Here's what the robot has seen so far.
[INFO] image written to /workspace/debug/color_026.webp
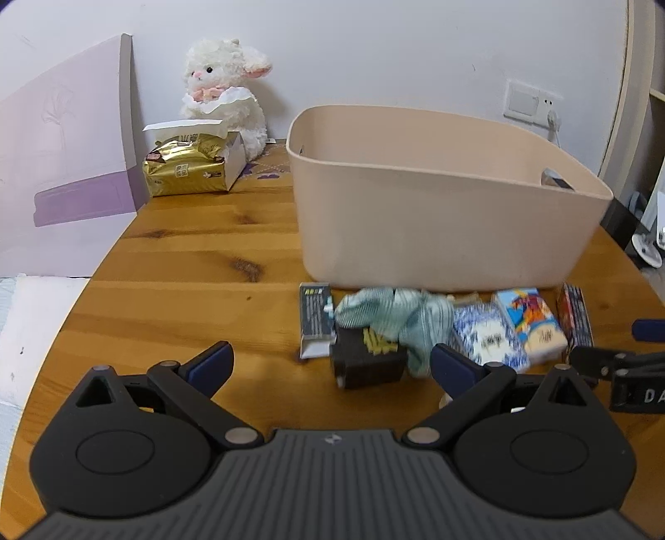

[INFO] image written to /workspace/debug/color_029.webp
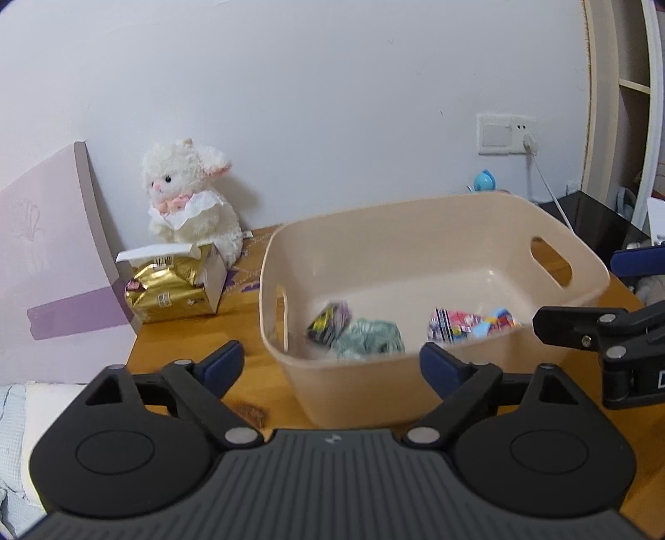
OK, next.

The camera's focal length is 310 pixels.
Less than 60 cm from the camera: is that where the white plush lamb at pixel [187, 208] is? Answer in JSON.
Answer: {"answer": true}
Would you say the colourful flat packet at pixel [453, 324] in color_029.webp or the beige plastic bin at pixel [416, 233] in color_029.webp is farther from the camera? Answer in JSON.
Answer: {"answer": "beige plastic bin"}
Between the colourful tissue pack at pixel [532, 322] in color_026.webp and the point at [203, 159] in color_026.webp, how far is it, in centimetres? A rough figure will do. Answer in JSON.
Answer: {"answer_cm": 43}
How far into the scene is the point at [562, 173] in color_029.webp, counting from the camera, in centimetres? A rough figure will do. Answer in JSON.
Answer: {"answer_cm": 64}
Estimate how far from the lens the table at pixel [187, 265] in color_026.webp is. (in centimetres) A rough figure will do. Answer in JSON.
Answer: {"answer_cm": 29}
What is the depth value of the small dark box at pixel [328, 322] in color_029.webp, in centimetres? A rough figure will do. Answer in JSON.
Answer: {"answer_cm": 33}
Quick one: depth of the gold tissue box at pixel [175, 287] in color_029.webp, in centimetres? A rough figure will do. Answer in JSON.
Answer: {"answer_cm": 39}
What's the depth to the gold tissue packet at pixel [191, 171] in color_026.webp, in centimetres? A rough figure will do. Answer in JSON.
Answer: {"answer_cm": 38}
